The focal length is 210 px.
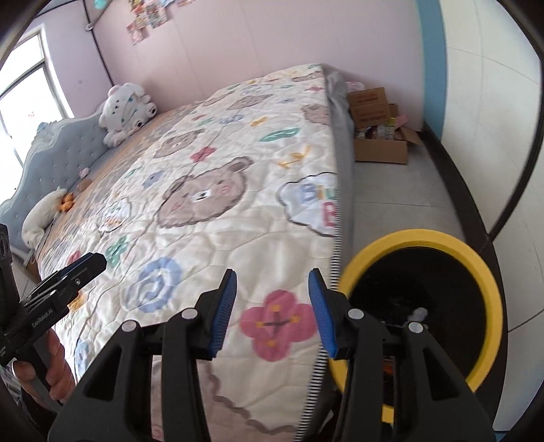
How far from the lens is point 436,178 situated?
101.5 centimetres

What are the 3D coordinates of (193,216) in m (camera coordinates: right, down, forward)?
(-0.150, -0.009, 0.376)

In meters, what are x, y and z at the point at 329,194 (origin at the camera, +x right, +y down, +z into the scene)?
(0.091, -0.043, 0.328)

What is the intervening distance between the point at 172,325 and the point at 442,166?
4.822ft

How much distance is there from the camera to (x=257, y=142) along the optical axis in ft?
1.693

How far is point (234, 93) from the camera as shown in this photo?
3.821 feet

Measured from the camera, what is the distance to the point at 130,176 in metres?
0.684

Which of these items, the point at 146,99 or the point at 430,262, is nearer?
the point at 430,262

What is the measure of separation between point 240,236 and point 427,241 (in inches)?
11.34

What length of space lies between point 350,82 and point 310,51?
40.3 centimetres

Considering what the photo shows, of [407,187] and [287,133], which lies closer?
[287,133]

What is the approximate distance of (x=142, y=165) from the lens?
71.3cm

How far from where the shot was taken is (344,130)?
0.534 m

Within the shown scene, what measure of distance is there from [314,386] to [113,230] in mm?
576

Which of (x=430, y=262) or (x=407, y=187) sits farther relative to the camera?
(x=407, y=187)

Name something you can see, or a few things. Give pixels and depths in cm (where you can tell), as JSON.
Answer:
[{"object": "little crumpled trash", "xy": [420, 312]}, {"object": "white plush toy", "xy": [125, 112], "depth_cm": 148.9}, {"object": "open cardboard box", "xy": [377, 143], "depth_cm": 117.0}, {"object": "grey headboard", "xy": [57, 143]}]

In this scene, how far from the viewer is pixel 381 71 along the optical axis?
1.047 m

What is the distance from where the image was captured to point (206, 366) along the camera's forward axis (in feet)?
0.604
